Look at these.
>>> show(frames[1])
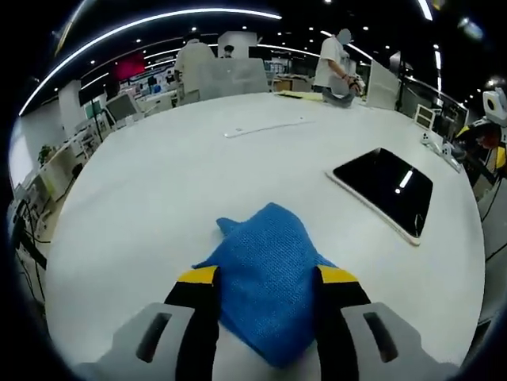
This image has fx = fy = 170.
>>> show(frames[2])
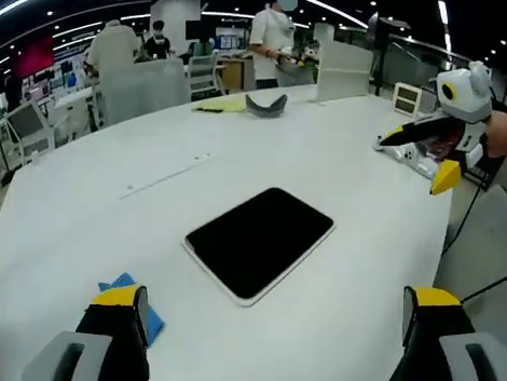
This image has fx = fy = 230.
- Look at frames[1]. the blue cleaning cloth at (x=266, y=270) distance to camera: 3.9 inches
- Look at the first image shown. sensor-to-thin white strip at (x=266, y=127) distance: 15.1 inches
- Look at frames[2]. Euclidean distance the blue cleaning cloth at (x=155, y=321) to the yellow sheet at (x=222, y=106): 37.6 inches
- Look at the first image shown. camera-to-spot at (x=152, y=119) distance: 22.8 inches
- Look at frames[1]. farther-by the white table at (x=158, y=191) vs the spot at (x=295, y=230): 3.6 inches
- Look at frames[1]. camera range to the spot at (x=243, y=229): 5.0 inches
